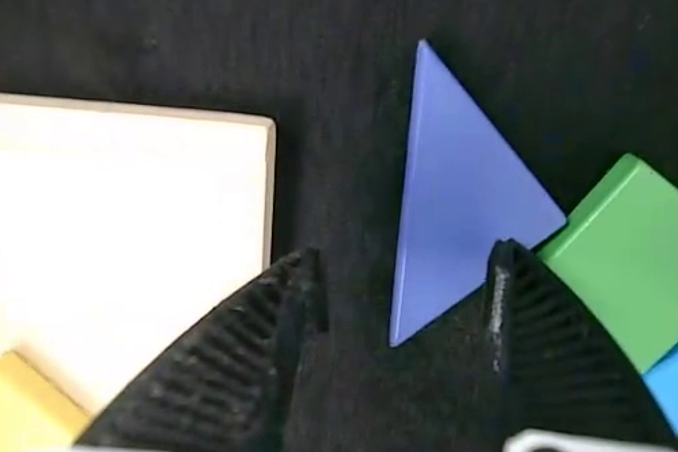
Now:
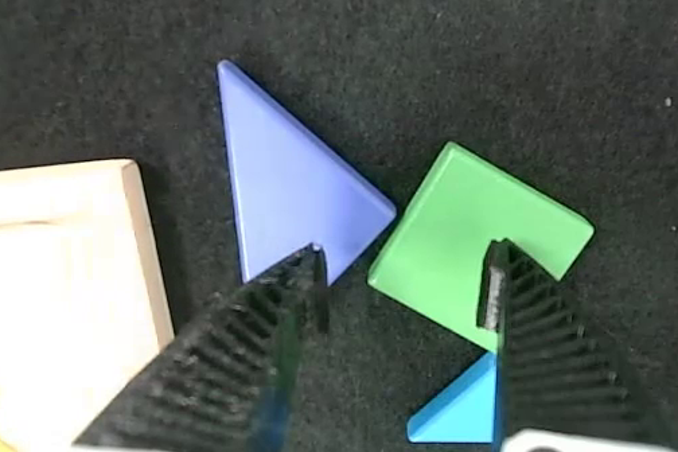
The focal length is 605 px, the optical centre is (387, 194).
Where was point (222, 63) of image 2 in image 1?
[422, 43]
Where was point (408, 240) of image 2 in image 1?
[575, 248]
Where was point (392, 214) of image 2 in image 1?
[560, 221]
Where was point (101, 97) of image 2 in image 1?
[279, 60]
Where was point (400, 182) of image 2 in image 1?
[569, 188]
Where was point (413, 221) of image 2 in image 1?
[583, 230]
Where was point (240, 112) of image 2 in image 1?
[433, 96]
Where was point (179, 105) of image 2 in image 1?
[358, 79]
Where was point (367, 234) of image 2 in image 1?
[536, 236]
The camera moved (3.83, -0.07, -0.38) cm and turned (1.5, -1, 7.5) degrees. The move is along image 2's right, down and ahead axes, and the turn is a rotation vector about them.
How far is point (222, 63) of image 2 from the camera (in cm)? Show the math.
Match in image 1: (422, 43)
Lens distortion: small
With the camera's turn undone = (422, 43) rotated by (-1.5, 1, -7.5) degrees = (413, 56)
Parallax in x = 413 - 222 = 191 px
Pixels from centre = 413 - 387 = 26 px
Depth = (focal length * move right - pixels from centre * move ahead) / parallax = (605 * 3.83 - 26 * (-0.38)) / 191 = (2317.15 - (-9.88)) / 191 = 2327.03 / 191 = 12.2 cm
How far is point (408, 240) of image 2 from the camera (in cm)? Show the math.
Match in image 1: (575, 248)
Lens distortion: small
With the camera's turn undone = (575, 248) rotated by (-1.5, 1, -7.5) degrees = (594, 238)
Parallax in x = 594 - 408 = 186 px
Pixels from centre = 594 - 387 = 207 px
Depth = (focal length * move right - pixels from centre * move ahead) / parallax = (605 * 3.83 - 207 * (-0.38)) / 186 = (2317.15 - (-78.66)) / 186 = 2395.81 / 186 = 12.9 cm
